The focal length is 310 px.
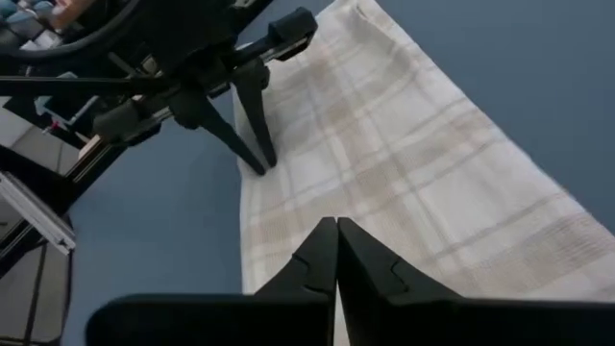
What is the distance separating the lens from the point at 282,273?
0.07 metres

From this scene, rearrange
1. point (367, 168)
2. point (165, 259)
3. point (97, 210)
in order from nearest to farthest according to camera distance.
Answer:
point (367, 168), point (165, 259), point (97, 210)

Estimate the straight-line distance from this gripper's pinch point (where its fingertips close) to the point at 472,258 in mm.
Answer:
88

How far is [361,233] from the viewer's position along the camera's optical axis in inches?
3.56

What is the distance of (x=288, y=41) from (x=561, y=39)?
0.18 m

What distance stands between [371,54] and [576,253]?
21.4 cm

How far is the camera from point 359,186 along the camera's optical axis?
213 mm

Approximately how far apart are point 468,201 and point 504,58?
0.355ft

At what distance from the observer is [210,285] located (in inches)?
9.38

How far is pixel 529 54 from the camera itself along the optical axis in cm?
19.7

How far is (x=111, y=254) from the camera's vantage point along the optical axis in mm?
340

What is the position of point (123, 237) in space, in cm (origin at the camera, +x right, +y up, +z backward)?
(-20.5, -7.0, -34.5)

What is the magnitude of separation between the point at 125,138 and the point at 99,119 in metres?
0.02

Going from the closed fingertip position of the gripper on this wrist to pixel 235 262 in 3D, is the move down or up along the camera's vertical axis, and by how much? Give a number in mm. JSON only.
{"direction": "down", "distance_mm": 48}

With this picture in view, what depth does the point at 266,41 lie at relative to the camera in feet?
0.84

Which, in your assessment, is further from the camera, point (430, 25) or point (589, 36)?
point (430, 25)

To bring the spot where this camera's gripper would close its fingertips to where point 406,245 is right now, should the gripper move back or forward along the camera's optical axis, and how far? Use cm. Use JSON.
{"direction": "forward", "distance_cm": 6.6}

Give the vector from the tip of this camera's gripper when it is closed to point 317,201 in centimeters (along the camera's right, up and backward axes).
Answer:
(-0.4, -0.1, -11.7)

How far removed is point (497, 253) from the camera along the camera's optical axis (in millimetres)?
150

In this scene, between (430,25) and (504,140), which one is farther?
(430,25)

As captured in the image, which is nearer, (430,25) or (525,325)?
(525,325)

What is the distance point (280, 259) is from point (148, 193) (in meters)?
0.23

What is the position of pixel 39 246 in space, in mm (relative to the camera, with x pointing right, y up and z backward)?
(-391, -104, -451)

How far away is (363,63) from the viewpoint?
0.924 feet

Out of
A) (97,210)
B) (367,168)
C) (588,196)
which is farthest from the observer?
(97,210)

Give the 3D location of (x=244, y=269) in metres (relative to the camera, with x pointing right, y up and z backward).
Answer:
(-0.046, -0.069, -0.229)

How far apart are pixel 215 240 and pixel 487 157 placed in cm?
21.0
